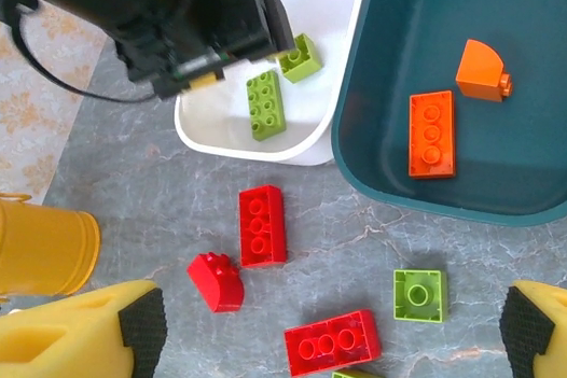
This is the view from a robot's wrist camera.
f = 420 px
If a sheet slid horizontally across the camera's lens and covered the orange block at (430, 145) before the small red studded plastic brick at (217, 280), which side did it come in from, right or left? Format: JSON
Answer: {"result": "right"}
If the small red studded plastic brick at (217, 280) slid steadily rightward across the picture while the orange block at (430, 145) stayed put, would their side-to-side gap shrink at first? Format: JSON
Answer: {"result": "yes"}
